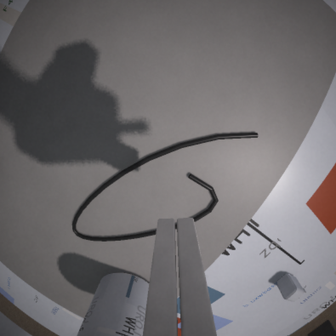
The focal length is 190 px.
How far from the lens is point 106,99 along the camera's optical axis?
156mm

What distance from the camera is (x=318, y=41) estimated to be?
12.4 centimetres

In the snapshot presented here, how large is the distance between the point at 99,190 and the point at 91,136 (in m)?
0.051

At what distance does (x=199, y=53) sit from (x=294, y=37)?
103 mm

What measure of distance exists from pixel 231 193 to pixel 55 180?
0.180 m

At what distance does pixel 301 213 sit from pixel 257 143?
0.103 metres

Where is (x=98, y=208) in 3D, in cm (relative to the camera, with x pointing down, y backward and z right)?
(4.0, -18.2, -7.1)

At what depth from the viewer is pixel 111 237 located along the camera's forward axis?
18.7 centimetres

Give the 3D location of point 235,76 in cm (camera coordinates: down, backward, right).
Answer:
(-7.9, -14.4, 5.8)

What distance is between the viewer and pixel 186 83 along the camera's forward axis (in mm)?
149

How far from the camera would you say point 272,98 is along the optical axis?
0.479 feet

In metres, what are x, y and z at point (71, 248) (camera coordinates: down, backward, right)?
(0.099, -0.200, -0.119)

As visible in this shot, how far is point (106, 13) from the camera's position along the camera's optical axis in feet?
0.439

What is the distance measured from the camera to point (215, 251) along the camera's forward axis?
0.188m

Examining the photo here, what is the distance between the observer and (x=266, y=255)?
0.625ft

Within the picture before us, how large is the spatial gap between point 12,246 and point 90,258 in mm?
155

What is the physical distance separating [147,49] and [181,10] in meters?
0.051

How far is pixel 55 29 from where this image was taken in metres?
0.138
